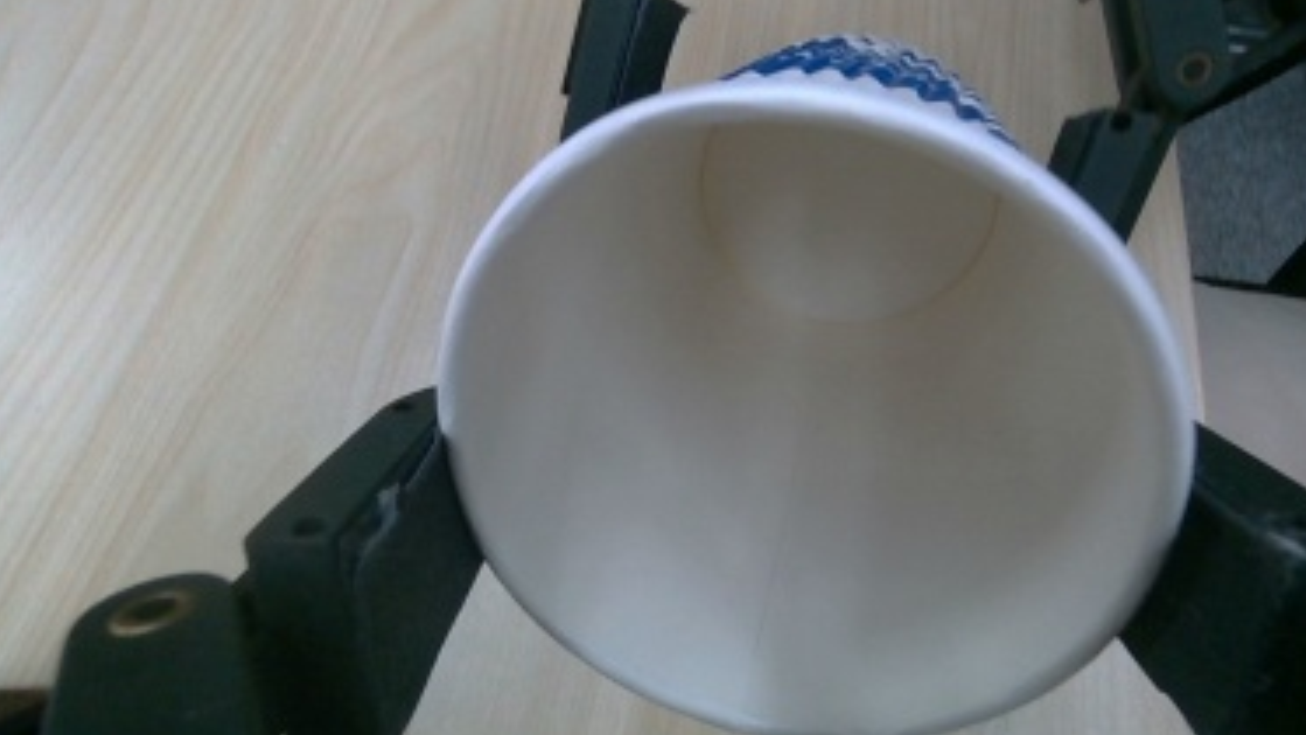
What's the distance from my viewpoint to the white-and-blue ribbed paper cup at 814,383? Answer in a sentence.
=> Its depth is about 13.2 cm.
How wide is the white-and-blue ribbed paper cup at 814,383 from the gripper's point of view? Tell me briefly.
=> Around 7.3 cm, I'd say.
